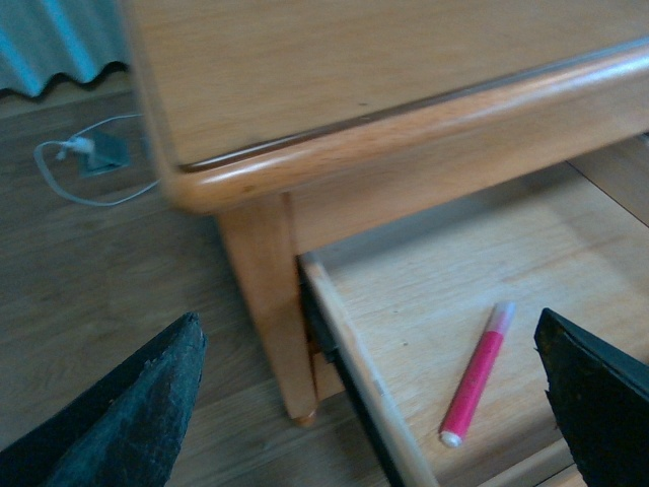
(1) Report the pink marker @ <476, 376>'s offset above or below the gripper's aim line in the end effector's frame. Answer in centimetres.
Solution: down 17.7cm
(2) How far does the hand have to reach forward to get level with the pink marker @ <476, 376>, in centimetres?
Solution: 14.4cm
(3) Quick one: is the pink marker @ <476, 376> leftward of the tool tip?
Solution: nope
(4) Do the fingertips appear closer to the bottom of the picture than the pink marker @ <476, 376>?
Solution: nope
